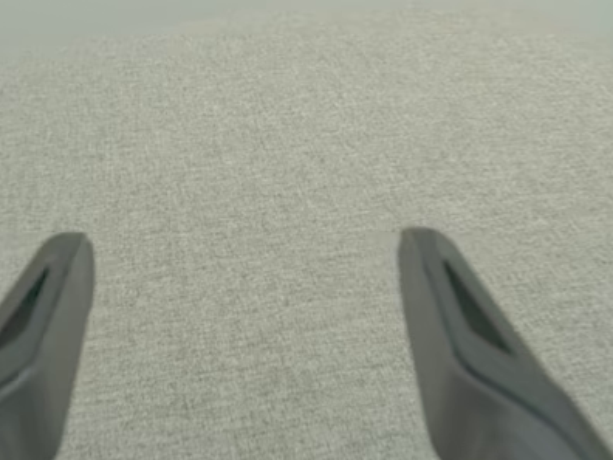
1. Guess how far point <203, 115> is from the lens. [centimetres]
That's 35.6 cm.
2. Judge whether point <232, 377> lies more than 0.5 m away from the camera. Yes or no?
No
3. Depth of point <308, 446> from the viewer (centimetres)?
It's about 21.6 cm away.
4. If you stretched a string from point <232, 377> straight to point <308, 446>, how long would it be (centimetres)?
Around 3.2 cm, point to point.
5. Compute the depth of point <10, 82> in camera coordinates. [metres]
About 0.392 m from the camera.
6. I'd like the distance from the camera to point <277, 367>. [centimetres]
Roughly 23.5 cm.
